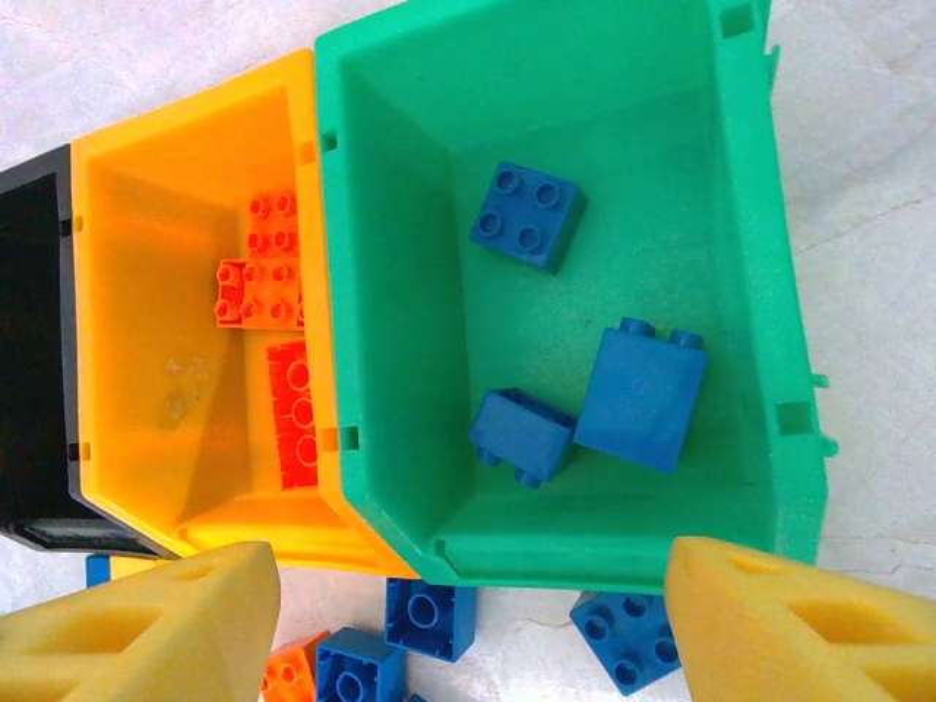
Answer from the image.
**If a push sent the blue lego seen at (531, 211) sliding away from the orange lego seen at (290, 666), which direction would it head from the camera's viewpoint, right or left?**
right

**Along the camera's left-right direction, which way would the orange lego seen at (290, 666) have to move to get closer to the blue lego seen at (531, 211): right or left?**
right

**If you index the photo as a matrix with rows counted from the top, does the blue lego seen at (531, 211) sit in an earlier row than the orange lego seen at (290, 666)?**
yes

